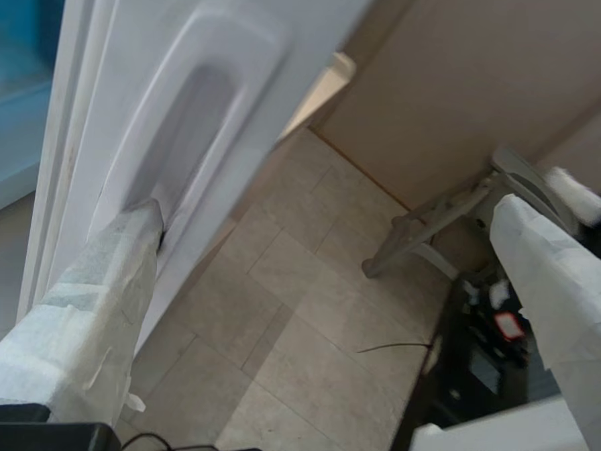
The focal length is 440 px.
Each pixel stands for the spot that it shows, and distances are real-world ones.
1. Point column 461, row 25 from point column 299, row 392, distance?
~147.0 cm
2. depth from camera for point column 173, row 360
Its depth is about 125.3 cm.
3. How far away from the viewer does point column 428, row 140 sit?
About 195.4 cm.
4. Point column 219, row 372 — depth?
Depth: 131.5 cm.
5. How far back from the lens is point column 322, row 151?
Its depth is about 217.1 cm.
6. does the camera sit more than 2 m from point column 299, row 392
no
